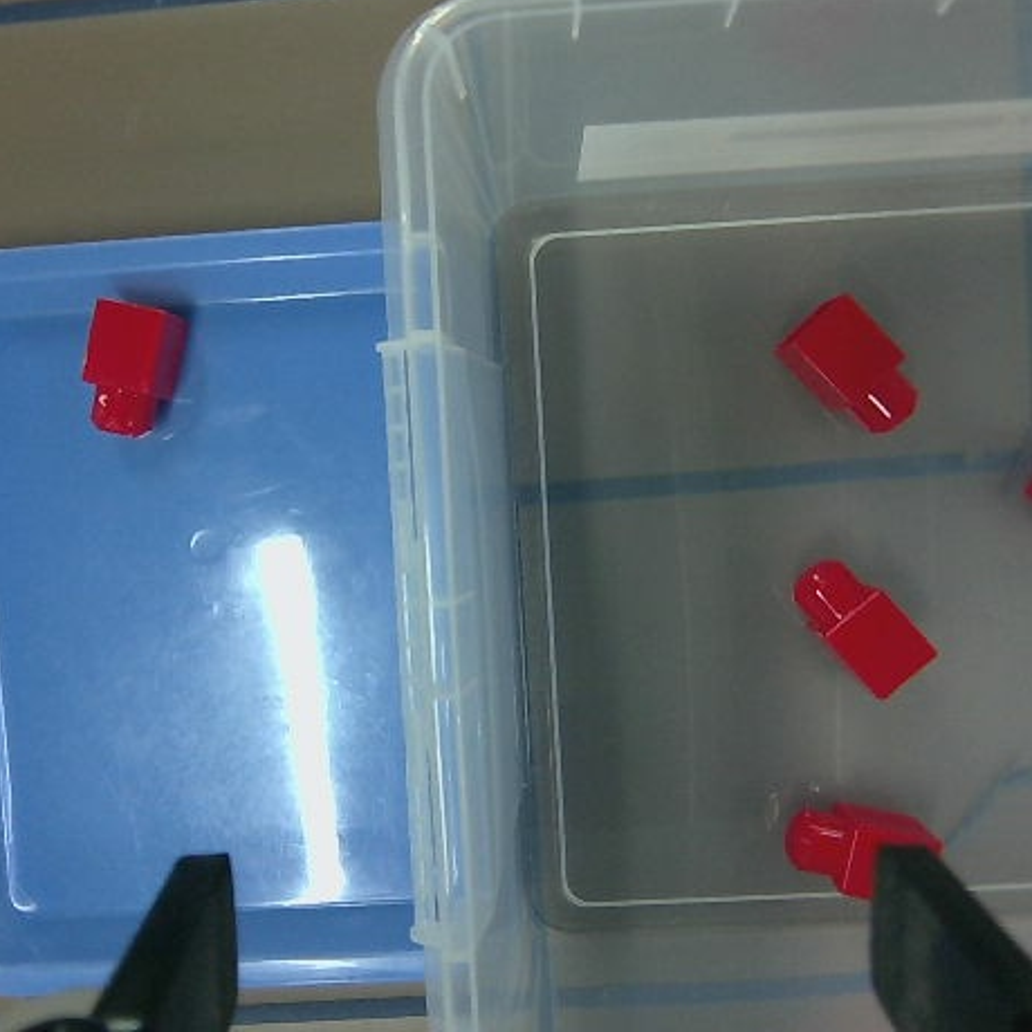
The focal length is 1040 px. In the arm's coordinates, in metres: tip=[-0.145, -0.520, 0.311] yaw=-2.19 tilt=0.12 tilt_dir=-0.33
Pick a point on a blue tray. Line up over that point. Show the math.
Blue tray: pixel (149, 627)
Spot straight below the gripper: (524, 624)
Offset right in the image ≈ -0.175 m
Offset up in the image ≈ 0.002 m
Image right, in the arm's axes = (cos(yaw), sin(yaw)) = (cos(-2.19), sin(-2.19)) = (-0.580, -0.814)
Image up, in the arm's axes = (-sin(yaw), cos(yaw)) = (0.814, -0.580)
Move = offset right × image right + offset up × image up = -0.175 × (-0.580, -0.814) + 0.002 × (0.814, -0.580) = (0.103, 0.141) m
Goal = tip + move = (-0.145, -0.520) + (0.103, 0.141) = (-0.042, -0.379) m
Length of the move = √(0.103² + 0.141²) = 0.175 m
Lined up before moving (within 0.02 m)? 0.175 ≥ 0.02, so no
